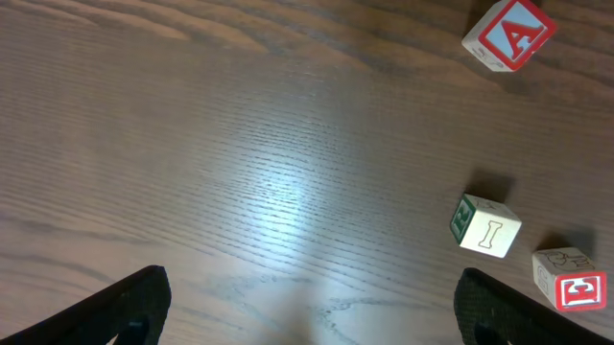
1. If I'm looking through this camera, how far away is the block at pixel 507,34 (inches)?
6.7 in
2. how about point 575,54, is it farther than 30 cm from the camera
no
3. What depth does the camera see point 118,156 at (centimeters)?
26.5 cm
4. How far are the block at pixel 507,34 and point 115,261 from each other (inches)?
14.4 in
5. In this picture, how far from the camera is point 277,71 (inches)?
8.8 in
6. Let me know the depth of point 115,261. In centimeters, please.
30.3 cm
